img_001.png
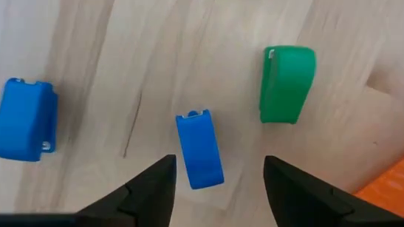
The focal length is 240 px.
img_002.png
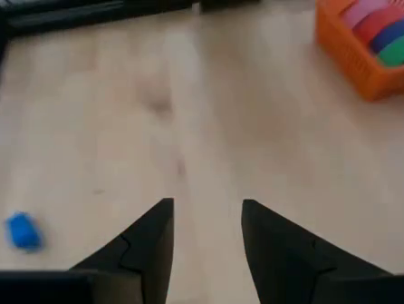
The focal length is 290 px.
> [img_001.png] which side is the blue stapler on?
Left
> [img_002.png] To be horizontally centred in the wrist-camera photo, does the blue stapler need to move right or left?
Right
